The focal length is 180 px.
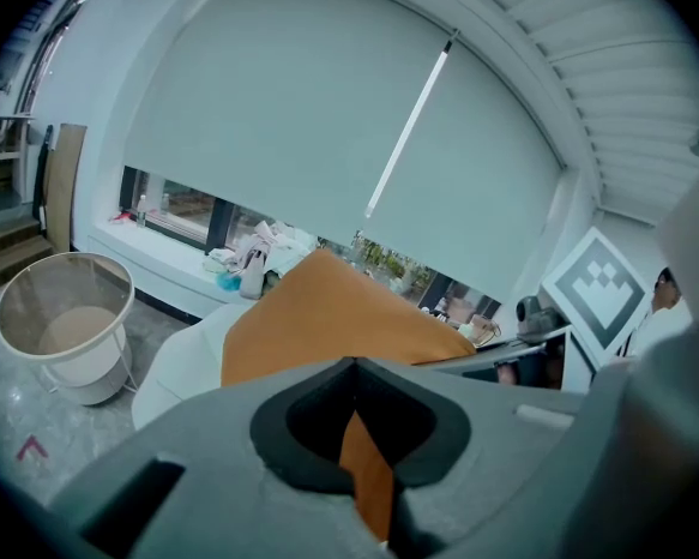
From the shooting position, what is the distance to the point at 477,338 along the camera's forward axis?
1.581 m

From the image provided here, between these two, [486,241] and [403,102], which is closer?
[403,102]

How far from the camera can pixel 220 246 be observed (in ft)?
3.419

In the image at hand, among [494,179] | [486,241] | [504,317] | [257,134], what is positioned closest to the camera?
[257,134]

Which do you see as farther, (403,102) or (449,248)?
(449,248)

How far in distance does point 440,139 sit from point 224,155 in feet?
4.178

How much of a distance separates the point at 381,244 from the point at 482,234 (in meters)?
0.841

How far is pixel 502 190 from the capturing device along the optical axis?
1058 mm

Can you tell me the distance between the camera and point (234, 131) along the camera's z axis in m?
0.702

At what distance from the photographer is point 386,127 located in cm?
81.0

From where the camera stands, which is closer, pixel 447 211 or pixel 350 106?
pixel 350 106

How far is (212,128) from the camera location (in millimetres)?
667

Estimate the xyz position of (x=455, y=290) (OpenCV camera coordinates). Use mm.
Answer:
(992, 116, 1561)

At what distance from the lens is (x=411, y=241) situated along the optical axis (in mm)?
1129

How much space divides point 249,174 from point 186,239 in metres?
0.659

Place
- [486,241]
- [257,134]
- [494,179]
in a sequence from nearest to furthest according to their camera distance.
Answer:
1. [257,134]
2. [494,179]
3. [486,241]

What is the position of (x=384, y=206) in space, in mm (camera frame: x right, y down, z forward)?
(206, -430, 1012)

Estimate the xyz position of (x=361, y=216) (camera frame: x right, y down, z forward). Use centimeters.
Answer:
(6.9, -36.7, 101.4)

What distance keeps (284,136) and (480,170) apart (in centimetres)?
128.7

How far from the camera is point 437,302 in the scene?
1429 mm

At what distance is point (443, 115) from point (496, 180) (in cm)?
64.2

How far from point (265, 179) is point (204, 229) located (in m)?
0.702

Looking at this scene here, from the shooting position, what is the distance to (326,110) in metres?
0.735
